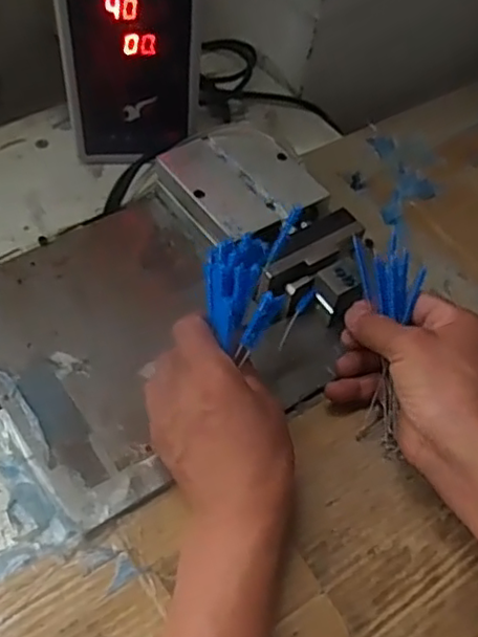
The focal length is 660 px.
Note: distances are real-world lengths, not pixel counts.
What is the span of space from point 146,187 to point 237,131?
0.091 metres

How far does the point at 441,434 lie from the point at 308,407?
0.352 feet

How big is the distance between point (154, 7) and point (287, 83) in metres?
0.240

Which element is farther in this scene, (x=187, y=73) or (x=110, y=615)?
(x=187, y=73)

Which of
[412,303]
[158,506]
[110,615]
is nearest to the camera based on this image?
[110,615]

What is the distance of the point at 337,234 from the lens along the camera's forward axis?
519 mm

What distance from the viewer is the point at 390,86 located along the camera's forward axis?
73.3cm

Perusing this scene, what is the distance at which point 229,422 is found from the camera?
37.1 centimetres

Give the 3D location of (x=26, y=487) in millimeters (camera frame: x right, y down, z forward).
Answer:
(-138, 110, 417)

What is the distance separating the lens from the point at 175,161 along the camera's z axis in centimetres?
54.5

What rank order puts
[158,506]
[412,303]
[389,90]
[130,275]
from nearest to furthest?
[158,506]
[412,303]
[130,275]
[389,90]

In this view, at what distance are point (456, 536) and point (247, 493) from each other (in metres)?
0.154

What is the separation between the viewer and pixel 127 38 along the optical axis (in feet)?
1.715

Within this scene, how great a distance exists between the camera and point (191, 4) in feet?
1.670

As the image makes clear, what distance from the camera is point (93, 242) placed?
1.795 feet

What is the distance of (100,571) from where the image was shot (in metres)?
0.386

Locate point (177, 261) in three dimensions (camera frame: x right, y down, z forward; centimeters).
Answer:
(-4.9, -4.5, 53.0)

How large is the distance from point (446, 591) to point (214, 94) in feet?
1.652

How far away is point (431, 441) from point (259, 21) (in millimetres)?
497

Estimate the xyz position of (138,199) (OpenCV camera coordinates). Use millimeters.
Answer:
(-88, -103, 583)

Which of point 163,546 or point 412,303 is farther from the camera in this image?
point 412,303

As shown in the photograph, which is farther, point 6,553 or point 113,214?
point 113,214

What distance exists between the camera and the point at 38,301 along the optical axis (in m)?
0.500
